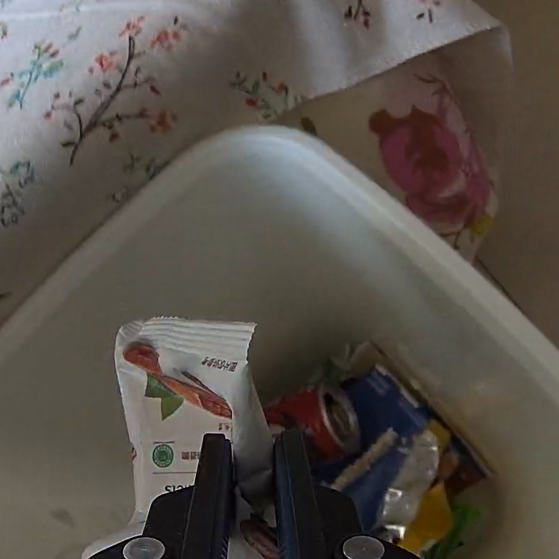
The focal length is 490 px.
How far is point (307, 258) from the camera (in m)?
0.24
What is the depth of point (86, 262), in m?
0.19
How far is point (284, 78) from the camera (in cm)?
18.7
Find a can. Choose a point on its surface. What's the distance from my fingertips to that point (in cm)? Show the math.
Where the fingertips would meet: at (254, 437), depth ≈ 12.9 cm
Can: at (323, 412), depth ≈ 29.7 cm
Forward = object depth − fingertip depth = 29.7 − 12.9 = 16.8 cm
Right of the fingertips ≈ 4.4 cm
Down from the fingertips ≈ 3.2 cm
Distance = √(forward² + right² + down²) = √(16.8² + 4.4² + 3.2²) = 17.7 cm
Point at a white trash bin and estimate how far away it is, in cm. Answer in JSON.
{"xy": [260, 227], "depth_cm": 21.9}
